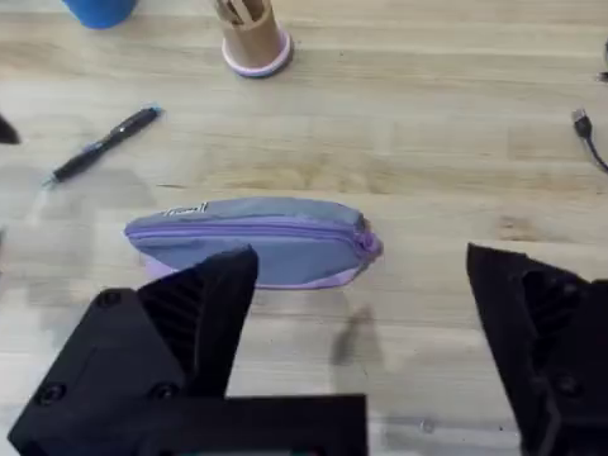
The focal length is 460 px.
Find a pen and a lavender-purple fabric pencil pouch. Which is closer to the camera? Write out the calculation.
Pen: pixel (132, 126), depth ≈ 52.2 cm
Lavender-purple fabric pencil pouch: pixel (309, 236), depth ≈ 38.5 cm
Compare the depths: 38.5 < 52.2
Answer: lavender-purple fabric pencil pouch
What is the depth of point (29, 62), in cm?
56.2
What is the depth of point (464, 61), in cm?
54.4
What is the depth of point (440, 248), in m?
0.473
